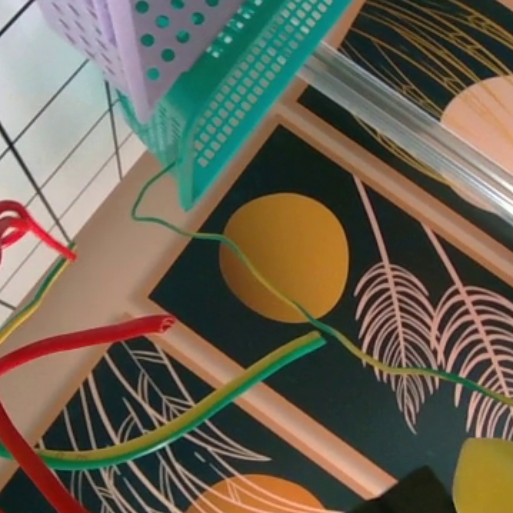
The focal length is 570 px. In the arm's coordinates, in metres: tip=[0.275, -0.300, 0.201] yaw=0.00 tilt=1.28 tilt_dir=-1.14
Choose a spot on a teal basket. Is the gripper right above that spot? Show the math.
Teal basket: at (253, 39)
Where the gripper would land: left of the picture
Offset right in the picture: about 0.160 m
Offset up in the picture: about -0.224 m
Picture right, in the arm's axes = (cos(yaw), sin(yaw)) = (cos(0.00), sin(0.00)) = (1.000, 0.000)
Picture up, in the arm's axes = (-sin(yaw), cos(yaw)) = (0.000, 1.000)
Move = offset right * picture right + offset up * picture up = 0.160 * (1.000, 0.000) + (-0.224) * (0.000, 1.000) = (0.160, -0.224) m
Goal = tip + move = (0.275, -0.300) + (0.160, -0.224) = (0.435, -0.524) m
Length of the move = sqrt(0.160^2 + (-0.224)^2) = 0.275 m
Lined up (within 0.02 m)? 0.275 >= 0.02, so no
